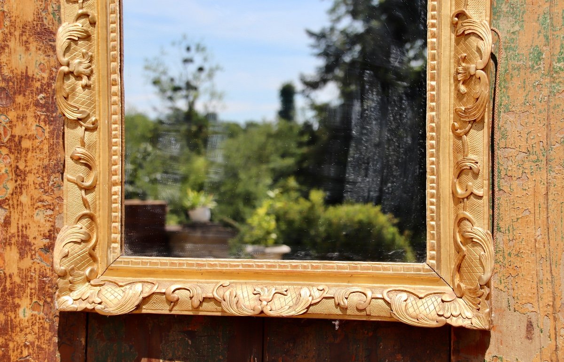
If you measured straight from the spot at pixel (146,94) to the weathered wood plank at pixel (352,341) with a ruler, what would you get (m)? Best guess: 0.355 metres.
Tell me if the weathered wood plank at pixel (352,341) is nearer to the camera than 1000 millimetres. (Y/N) Y
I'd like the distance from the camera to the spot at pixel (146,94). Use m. Roughly 0.587 metres from the viewpoint.
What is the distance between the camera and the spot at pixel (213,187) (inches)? About 22.9 inches.
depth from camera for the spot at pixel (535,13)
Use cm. I'd say 58.1 centimetres.
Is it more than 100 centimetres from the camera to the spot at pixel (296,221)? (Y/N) N
